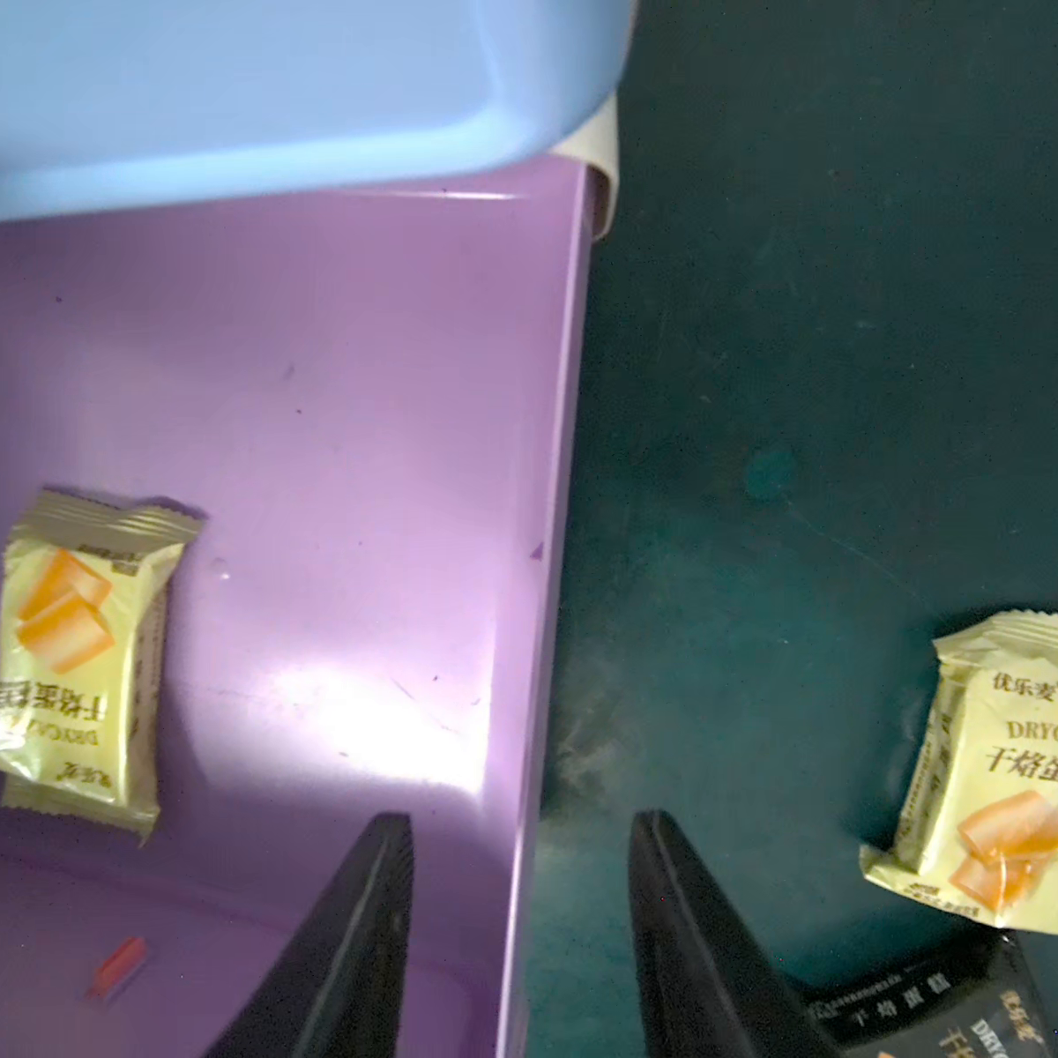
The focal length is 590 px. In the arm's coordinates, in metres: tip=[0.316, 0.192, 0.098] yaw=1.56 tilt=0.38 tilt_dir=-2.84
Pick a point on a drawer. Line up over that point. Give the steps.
Drawer: pixel (376, 411)
Spot straight below the gripper: (539, 692)
Gap right in the image ~ -0.047 m
Gap up in the image ~ 0.073 m
Image right, in the arm's axes = (cos(yaw), sin(yaw)) = (cos(1.56), sin(1.56)) = (0.011, 1.000)
Image up, in the arm's axes = (-sin(yaw), cos(yaw)) = (-1.000, 0.011)
Move = gap right * image right + gap up * image up = -0.047 * (0.011, 1.000) + 0.073 * (-1.000, 0.011) = (-0.074, -0.046) m
New position = tip + move = (0.316, 0.192) + (-0.074, -0.046) = (0.242, 0.146) m
Distance to move = sqrt((-0.074)**2 + (-0.046)**2) = 0.087 m
Already lined up (within 0.02 m)? 0.087 >= 0.02, so no
